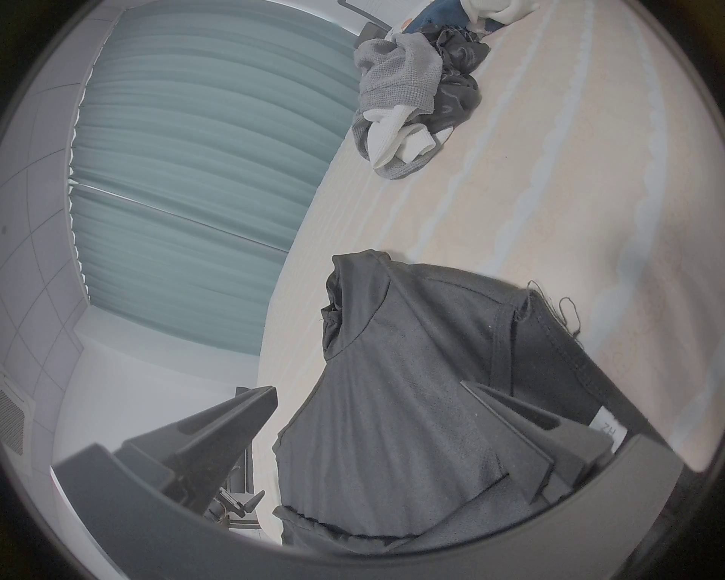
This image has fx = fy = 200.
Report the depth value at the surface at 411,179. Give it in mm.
About 232mm

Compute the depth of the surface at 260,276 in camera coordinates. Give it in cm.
About 163.7cm

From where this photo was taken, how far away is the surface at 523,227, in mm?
About 103mm

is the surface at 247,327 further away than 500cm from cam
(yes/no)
No

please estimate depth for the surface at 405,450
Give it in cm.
About 12.6cm

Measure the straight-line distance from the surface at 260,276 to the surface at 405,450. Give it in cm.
About 179.8cm

